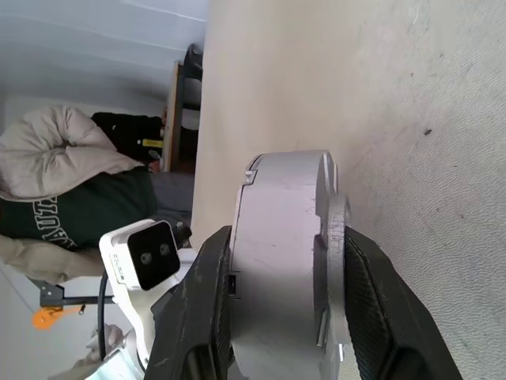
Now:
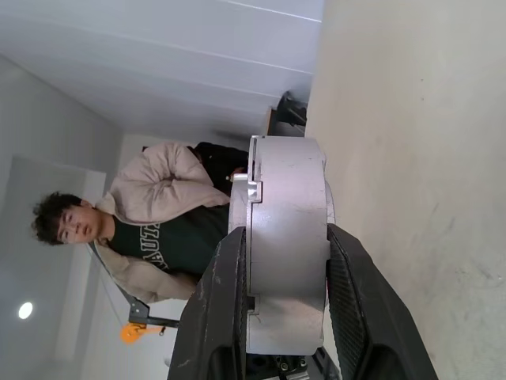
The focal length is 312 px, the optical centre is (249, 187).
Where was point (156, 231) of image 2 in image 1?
[54, 206]
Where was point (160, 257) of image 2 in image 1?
[64, 234]
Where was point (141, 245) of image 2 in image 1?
[37, 223]
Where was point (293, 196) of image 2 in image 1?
moved
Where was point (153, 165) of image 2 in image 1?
[39, 131]
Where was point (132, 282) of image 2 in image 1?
[32, 266]
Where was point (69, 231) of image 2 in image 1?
out of view
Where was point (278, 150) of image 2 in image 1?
moved
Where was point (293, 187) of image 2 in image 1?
moved
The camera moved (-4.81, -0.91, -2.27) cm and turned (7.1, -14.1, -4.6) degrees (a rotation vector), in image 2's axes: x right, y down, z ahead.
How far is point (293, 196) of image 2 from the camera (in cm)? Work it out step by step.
Match in image 1: it moved, so can't triangulate
Depth ≈ 9.5 cm
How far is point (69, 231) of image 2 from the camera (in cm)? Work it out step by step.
Match in image 1: out of view, so can't triangulate
Depth ≈ 108.1 cm
